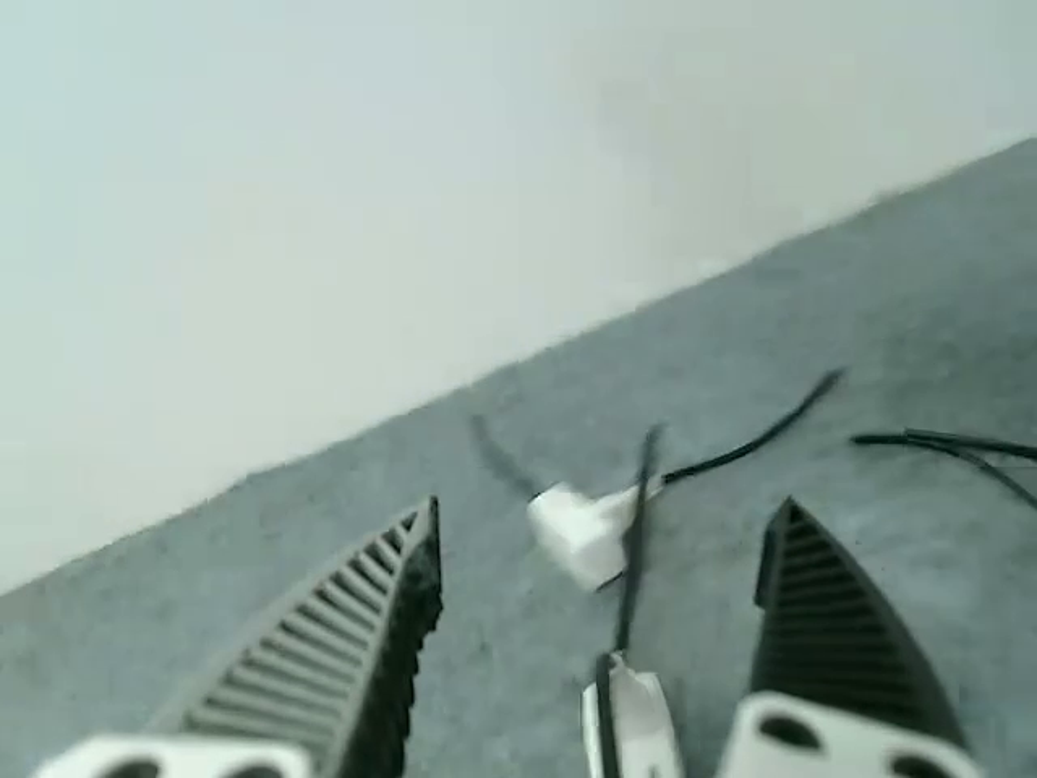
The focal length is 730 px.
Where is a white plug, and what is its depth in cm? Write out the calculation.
Position in the image: (577, 530)
Edge pixels: (578, 582), (582, 494)
Apparent size = √((582 - 578)² + (582 - 494)²) = 88 px
True size ≈ 4.0 cm
Depth = focal length · true size / apparent size = 730 · 4.0 / 88 = 33.2 cm
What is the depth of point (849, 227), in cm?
53.1
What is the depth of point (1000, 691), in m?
0.244
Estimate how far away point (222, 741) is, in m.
0.074
